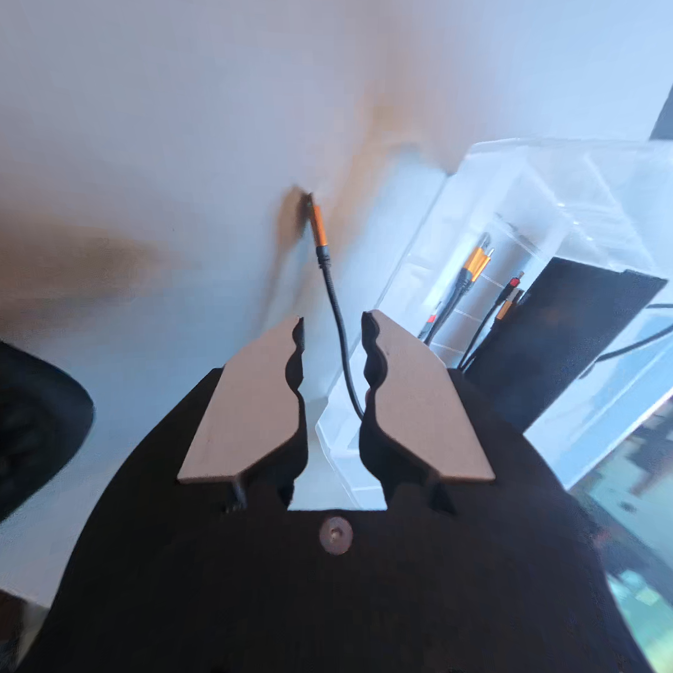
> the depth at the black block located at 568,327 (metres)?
Around 0.221 metres
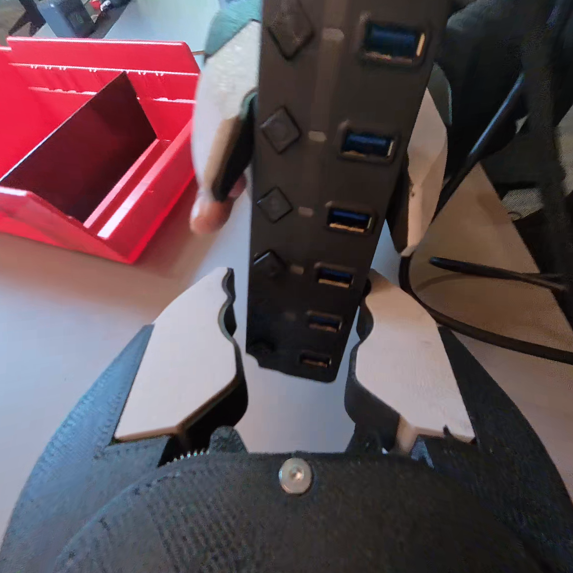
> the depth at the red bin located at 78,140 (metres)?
Around 0.288 metres
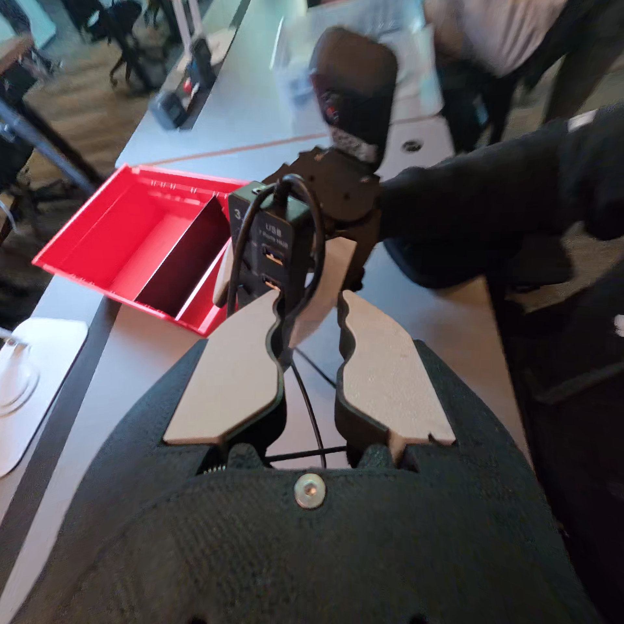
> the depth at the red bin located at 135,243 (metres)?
Around 0.490 metres
